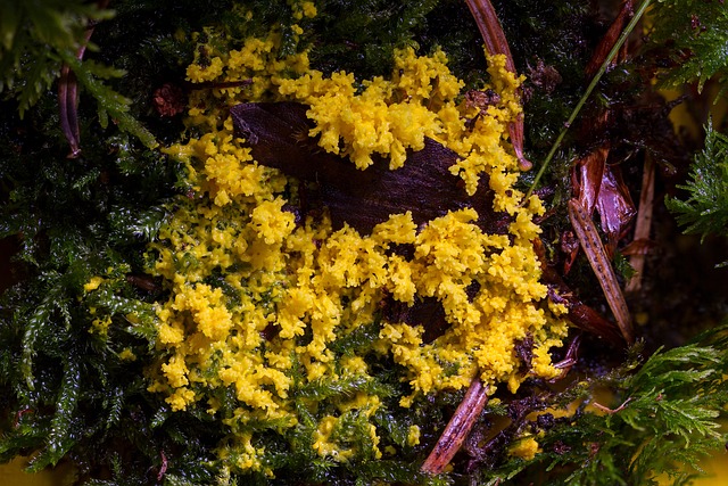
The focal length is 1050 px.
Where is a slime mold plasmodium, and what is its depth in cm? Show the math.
Position in the image: (342, 276)
Opposite edges: (172, 405), (516, 105)
Apparent size = √((516 − 172)² + (405 − 105)²) = 456 px
Real size ≈ 4.7 cm
Depth = focal length × real size ÷ apparent size = 1050 × 4.7 ÷ 456 = 10.8 cm
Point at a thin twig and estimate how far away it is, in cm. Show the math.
Position in the image: (601, 266)
Opposite edges: (572, 199), (633, 340)
Apparent size = √((633 − 572)² + (340 − 199)²) = 154 px
Real size ≈ 1.7 cm
Depth = focal length × real size ÷ apparent size = 1050 × 1.7 ÷ 154 = 11.6 cm
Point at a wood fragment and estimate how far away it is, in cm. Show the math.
Position in the image: (353, 182)
Opposite edges: (234, 125), (498, 219)
Apparent size = √((498 − 234)² + (219 − 125)²) = 280 px
Real size ≈ 2.9 cm
Depth = focal length × real size ÷ apparent size = 1050 × 2.9 ÷ 280 = 10.9 cm
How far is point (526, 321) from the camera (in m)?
0.11
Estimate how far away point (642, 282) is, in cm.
13.3
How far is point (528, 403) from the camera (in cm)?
11.6
